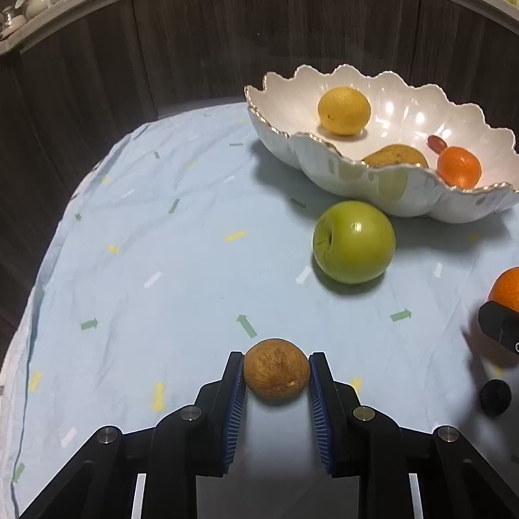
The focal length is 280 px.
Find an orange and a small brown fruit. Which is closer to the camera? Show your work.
Orange: pixel (457, 166), depth ≈ 19.7 cm
Small brown fruit: pixel (276, 367), depth ≈ 10.1 cm
Comparison: 10.1 < 19.7
Closer: small brown fruit
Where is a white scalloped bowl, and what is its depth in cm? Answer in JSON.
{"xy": [406, 114], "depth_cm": 28.2}
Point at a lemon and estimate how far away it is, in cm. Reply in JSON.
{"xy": [345, 110], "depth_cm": 23.1}
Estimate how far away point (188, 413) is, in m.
0.072
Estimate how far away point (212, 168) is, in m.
0.242
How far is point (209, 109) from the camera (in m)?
0.343
